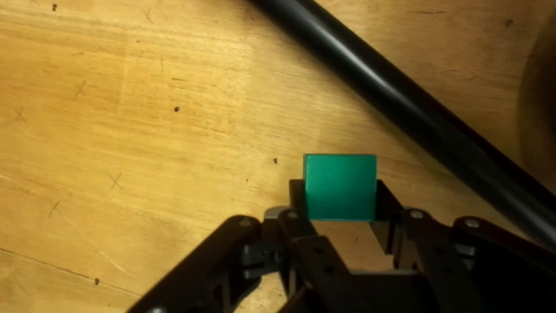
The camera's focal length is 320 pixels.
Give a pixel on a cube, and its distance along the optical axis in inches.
<341, 188>, 5.7 inches
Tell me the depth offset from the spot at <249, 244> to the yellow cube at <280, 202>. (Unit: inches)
No yellow cube in view, so I can't say.
